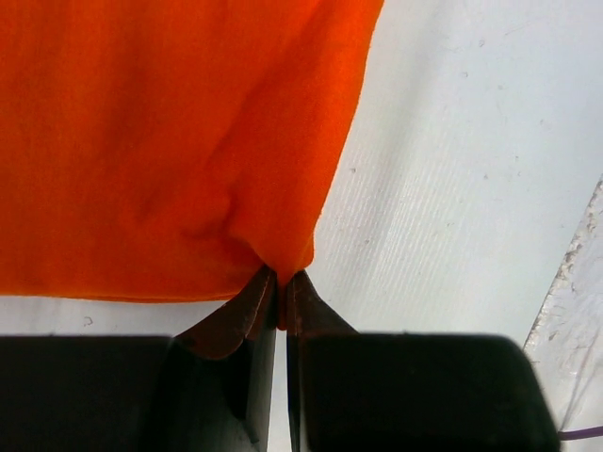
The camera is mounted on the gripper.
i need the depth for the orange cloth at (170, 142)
approx. 13.5 centimetres
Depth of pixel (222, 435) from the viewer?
approx. 6.8 centimetres
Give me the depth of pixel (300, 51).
approx. 13.6 centimetres
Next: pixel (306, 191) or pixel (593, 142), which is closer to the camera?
pixel (306, 191)
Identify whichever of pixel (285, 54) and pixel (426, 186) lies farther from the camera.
pixel (426, 186)
